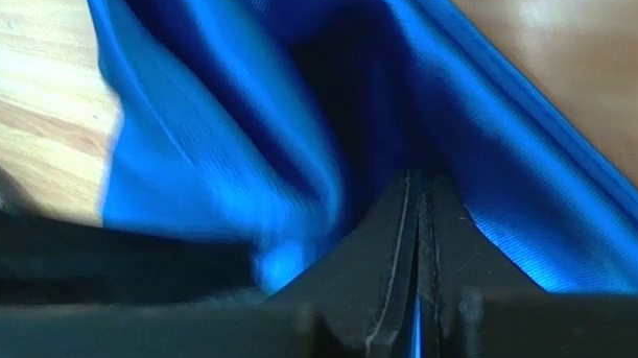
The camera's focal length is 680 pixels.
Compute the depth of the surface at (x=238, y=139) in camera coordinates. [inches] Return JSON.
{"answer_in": 5.9}
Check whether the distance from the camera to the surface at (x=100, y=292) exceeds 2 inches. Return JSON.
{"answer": true}
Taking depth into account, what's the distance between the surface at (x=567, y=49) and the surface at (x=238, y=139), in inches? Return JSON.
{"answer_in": 2.9}
